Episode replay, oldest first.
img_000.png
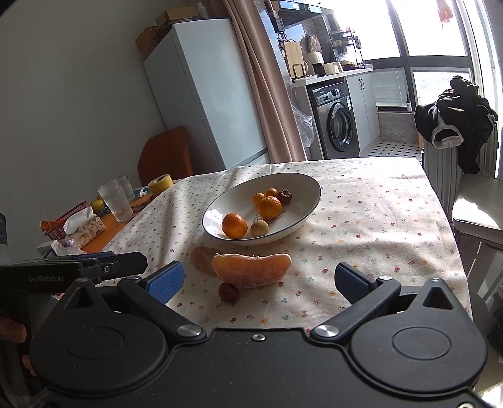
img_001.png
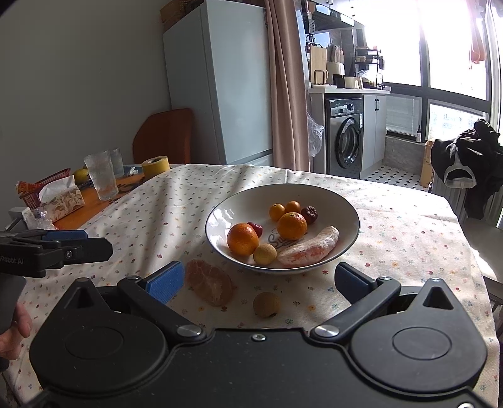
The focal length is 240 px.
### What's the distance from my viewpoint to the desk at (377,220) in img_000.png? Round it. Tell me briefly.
Roughly 31 cm.

